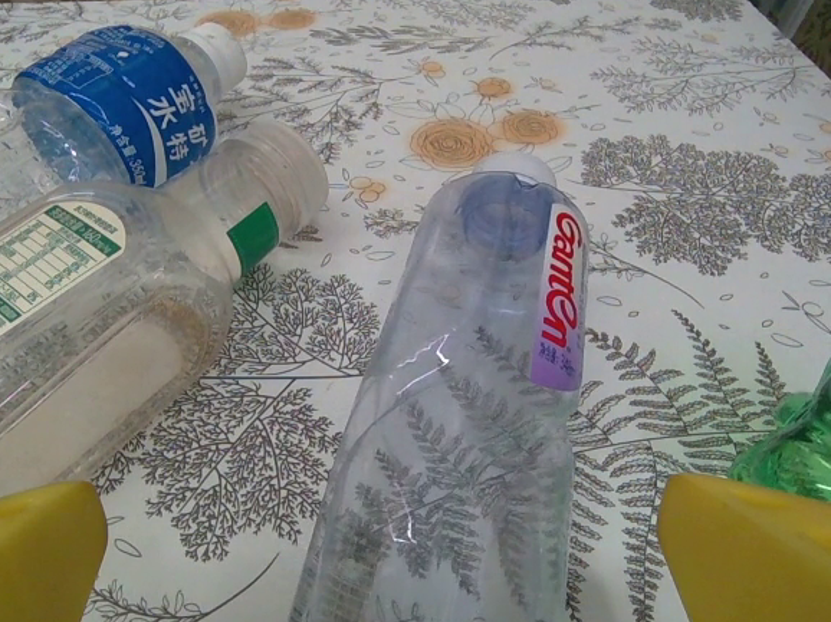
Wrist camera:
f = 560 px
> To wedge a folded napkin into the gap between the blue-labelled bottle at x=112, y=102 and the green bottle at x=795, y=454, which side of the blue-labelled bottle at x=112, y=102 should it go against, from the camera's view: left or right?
right
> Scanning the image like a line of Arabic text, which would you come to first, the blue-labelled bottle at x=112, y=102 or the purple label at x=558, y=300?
the purple label
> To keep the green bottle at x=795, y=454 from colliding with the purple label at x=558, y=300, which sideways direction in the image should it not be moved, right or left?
left
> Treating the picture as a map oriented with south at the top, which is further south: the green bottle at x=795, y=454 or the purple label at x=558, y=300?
the purple label
